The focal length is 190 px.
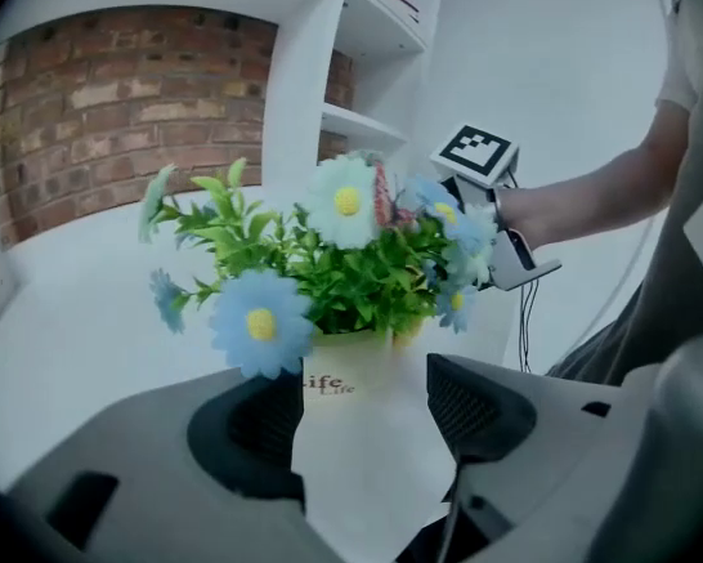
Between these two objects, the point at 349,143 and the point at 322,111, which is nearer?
the point at 322,111

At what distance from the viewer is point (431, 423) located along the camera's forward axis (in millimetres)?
150

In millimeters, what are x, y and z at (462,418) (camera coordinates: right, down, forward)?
(41, 53, 60)

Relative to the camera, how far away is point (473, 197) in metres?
0.130

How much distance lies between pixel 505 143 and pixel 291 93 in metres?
0.366

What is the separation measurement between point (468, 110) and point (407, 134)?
160mm

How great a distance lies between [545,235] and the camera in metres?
0.125

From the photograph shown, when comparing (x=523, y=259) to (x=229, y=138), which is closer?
(x=523, y=259)

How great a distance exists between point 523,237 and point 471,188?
0.063 m

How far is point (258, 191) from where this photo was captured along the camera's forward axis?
1.497 feet

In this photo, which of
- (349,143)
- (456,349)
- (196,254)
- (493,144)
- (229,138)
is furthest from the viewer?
(349,143)

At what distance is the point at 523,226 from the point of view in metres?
0.126

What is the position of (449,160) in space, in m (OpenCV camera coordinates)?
(0.088, -0.108, 0.142)

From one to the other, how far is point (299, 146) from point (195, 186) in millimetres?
328

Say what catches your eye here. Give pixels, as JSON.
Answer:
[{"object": "white paper-wrapped flower pot", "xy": [350, 370]}]

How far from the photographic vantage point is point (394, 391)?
17.6 centimetres

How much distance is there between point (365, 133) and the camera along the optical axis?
0.416 metres

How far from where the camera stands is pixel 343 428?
0.144 metres
